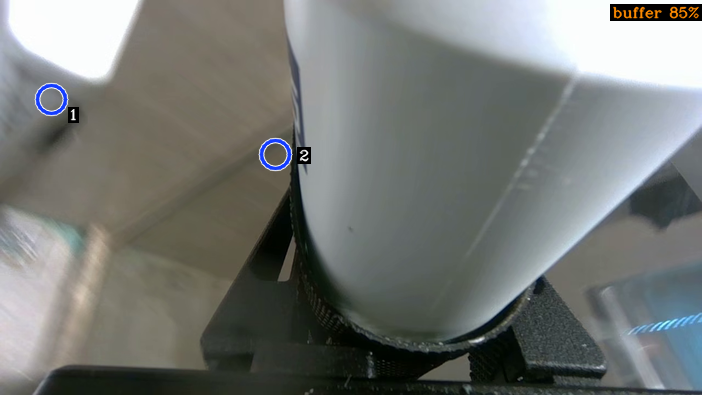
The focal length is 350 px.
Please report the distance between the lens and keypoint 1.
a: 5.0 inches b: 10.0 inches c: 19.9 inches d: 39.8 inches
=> b
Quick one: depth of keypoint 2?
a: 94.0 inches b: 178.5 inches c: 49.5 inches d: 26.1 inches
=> d
